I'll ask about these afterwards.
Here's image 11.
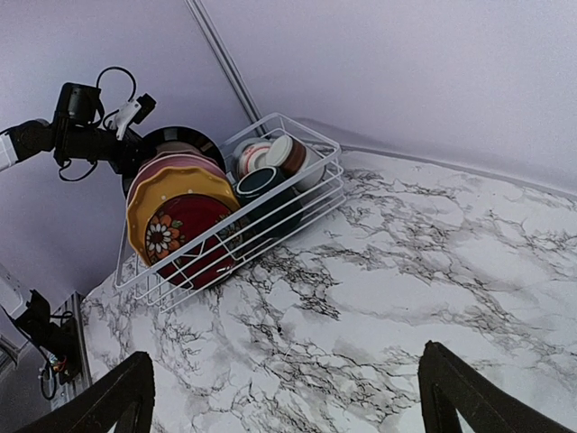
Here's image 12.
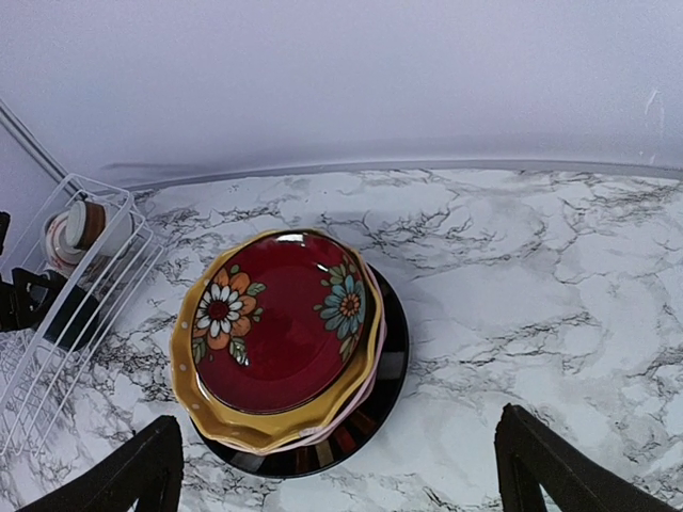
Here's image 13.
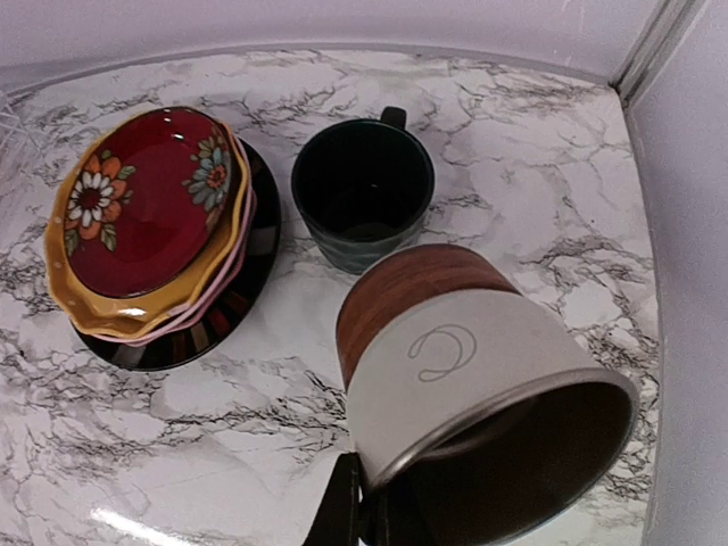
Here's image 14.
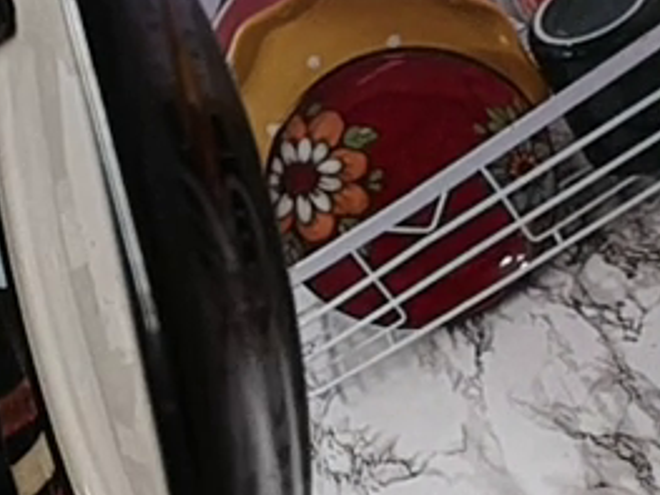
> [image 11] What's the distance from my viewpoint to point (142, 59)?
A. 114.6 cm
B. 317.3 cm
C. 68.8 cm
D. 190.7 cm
C.
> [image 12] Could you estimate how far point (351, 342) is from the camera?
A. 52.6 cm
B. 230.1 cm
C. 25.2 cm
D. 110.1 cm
C.
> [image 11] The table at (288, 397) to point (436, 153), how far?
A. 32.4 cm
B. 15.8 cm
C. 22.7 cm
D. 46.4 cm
D.
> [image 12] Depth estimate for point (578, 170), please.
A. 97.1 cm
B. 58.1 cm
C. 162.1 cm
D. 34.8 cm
D.
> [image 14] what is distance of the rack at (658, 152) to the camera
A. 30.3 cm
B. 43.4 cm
B.
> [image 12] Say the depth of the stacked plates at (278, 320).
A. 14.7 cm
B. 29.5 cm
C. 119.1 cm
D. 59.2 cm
B.
